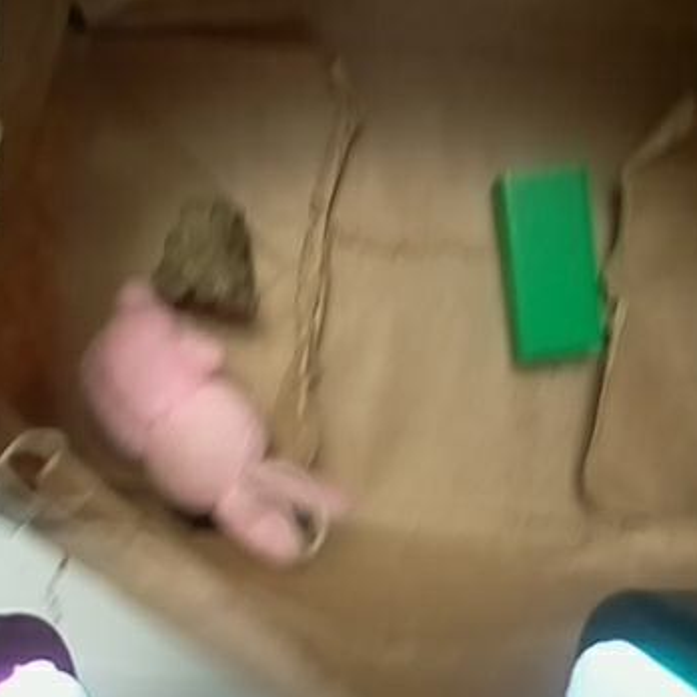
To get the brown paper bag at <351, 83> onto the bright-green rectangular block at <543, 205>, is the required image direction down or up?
down
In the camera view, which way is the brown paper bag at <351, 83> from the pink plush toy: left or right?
right
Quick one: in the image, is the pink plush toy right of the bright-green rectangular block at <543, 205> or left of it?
left
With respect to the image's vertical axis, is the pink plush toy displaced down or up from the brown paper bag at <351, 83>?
down
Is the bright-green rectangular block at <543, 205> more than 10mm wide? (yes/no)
yes
